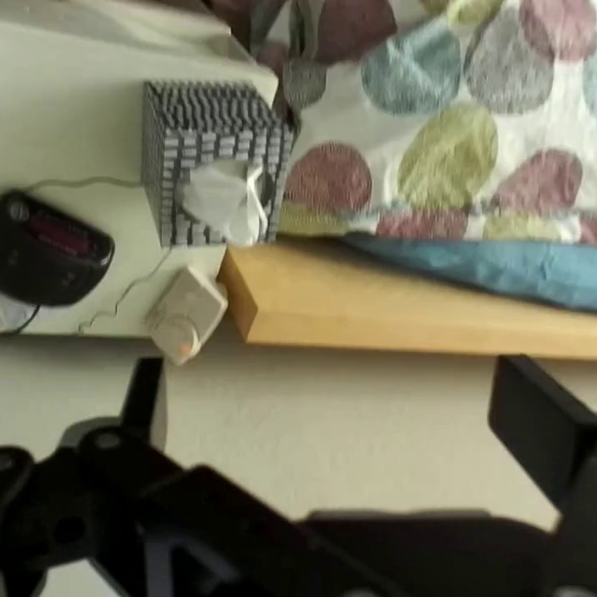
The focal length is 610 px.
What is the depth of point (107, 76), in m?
0.58
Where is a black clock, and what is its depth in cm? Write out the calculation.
Pixel: (41, 249)
Edges: (15, 299), (61, 210)
Size in the image = √((61 - 15)² + (299 - 210)²) = 100 px
Physical size ≈ 11.0 cm
Distance = focal length × physical size / size in the image = 610 × 11.0 / 100 = 67.1 cm
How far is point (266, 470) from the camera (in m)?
0.65
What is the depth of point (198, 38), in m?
0.71
